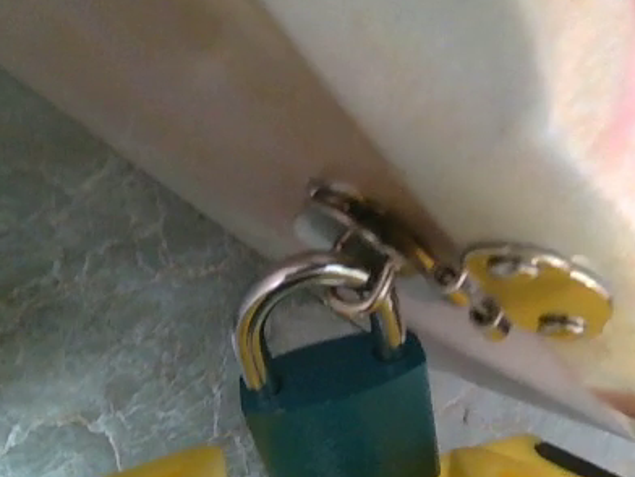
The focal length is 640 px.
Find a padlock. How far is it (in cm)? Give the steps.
Location: (339, 411)
Opposite edges: (242, 397), (426, 371)
Span in the image = √((426 − 242)² + (397 − 371)²) = 186 px
Physical span ≈ 2.6 cm
Distance from the camera = focal length × physical span ÷ span in the image = 640 × 2.6 ÷ 186 = 8.9 cm
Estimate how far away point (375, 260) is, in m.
0.077
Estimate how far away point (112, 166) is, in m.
0.109
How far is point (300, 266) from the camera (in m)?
0.074
